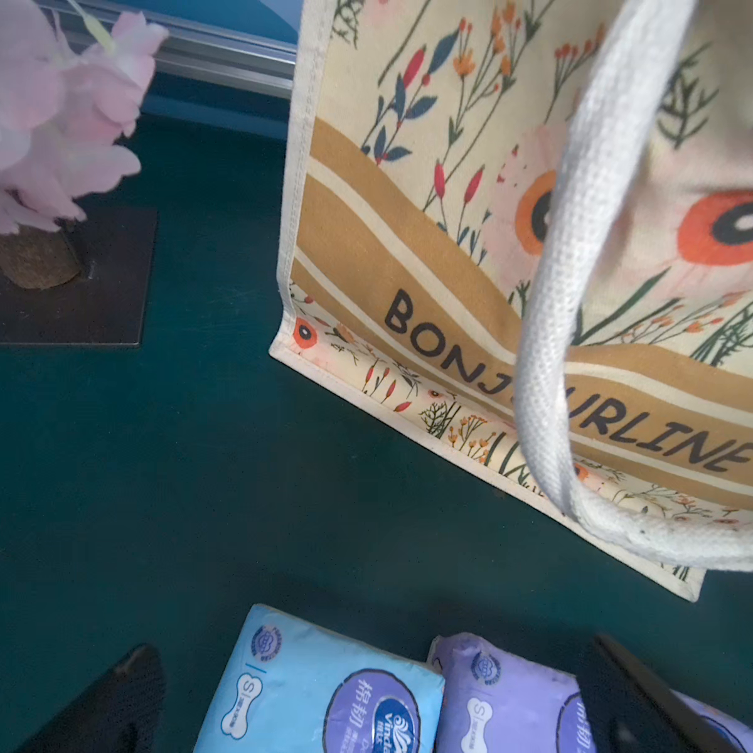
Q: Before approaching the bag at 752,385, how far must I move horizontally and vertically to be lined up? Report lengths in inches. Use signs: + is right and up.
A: 6.0, 0.6
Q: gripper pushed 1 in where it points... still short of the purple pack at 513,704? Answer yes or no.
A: yes
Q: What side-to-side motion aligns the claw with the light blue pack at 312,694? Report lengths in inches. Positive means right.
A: -1.0
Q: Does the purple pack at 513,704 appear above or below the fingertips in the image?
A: below
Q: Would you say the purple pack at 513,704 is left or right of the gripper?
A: right
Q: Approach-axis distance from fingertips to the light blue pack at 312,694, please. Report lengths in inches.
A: 1.9
